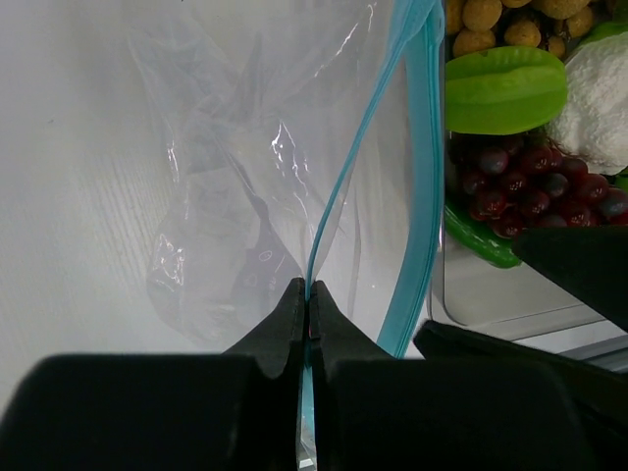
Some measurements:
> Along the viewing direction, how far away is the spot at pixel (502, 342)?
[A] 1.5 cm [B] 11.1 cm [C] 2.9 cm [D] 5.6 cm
B
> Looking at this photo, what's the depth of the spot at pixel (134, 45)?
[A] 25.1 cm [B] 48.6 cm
A
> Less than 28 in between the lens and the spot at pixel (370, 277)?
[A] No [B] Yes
B
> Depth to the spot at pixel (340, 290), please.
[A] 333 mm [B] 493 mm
A
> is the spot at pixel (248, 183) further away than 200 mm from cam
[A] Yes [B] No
A
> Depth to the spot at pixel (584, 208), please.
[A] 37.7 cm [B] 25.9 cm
B
